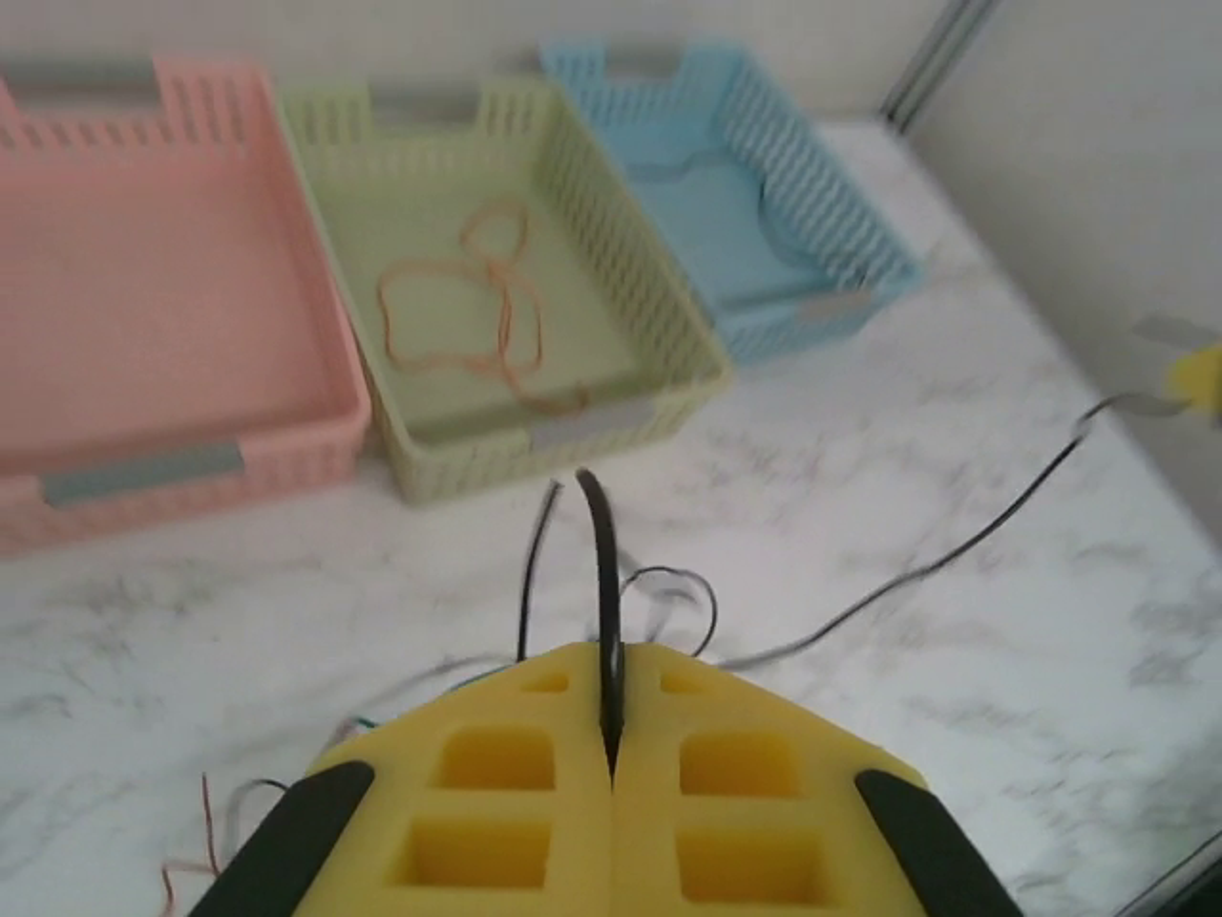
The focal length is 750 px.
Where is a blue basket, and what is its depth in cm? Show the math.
Pixel: (787, 253)
Edges: (655, 49), (843, 337)
Span in pixels = sqrt((843 - 655)**2 + (337 - 49)**2) = 344 px
Real span ~ 29.6 cm
Depth = focal length * real span / span in pixels = 750 * 29.6 / 344 = 64.5 cm
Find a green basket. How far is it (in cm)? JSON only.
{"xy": [401, 163], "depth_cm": 55.6}
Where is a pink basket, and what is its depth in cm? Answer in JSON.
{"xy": [180, 367], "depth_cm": 44.9}
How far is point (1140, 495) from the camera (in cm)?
64.0
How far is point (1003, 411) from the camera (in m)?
0.644
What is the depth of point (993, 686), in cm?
50.1
